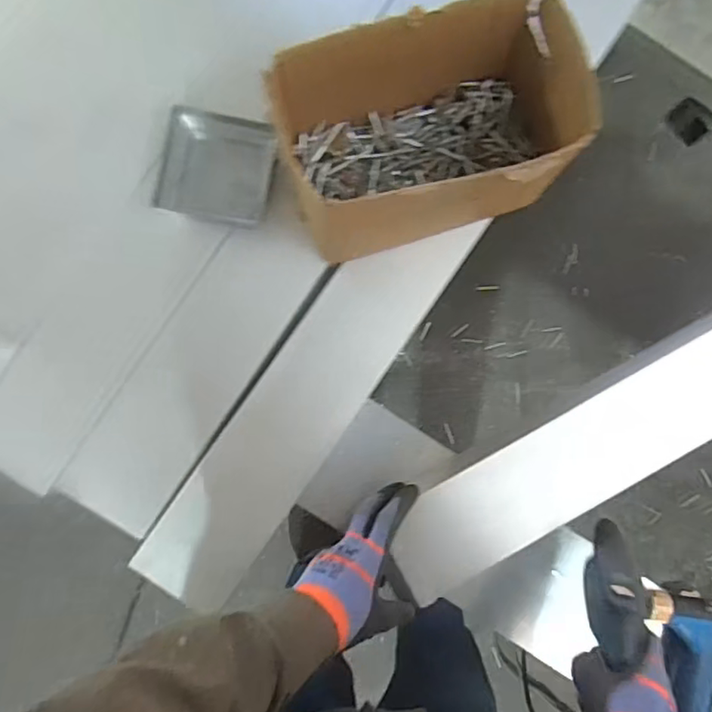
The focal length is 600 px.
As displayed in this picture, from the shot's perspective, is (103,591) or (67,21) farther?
(103,591)

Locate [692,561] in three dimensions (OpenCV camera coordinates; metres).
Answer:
(0.751, 0.458, 1.258)

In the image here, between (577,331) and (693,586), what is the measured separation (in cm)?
62.8

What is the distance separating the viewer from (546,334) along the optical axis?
1.28 metres

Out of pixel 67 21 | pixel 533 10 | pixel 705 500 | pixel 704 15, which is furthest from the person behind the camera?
pixel 705 500

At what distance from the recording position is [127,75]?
2.067ft

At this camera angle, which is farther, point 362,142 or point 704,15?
point 704,15

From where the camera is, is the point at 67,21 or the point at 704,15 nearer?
the point at 67,21

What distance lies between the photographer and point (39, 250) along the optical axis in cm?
61.6

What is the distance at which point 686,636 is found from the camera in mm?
638

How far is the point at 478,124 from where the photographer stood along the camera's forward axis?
0.58m

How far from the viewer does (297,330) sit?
0.61 meters

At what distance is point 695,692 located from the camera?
0.63m

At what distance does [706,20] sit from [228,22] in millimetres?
584

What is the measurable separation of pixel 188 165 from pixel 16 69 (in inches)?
7.52

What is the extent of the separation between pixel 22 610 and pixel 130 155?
3.431 feet

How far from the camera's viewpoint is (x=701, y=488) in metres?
1.27

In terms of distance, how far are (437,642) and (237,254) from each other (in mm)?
629

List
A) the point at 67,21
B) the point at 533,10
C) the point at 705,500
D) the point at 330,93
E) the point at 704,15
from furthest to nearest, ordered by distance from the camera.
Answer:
the point at 705,500
the point at 704,15
the point at 67,21
the point at 330,93
the point at 533,10

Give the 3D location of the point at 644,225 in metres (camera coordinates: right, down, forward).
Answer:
(0.689, -0.311, 1.367)

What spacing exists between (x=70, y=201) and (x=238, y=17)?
0.26 m

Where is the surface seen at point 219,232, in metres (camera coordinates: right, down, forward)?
(-0.133, -0.122, 0.613)

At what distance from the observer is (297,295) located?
613 mm
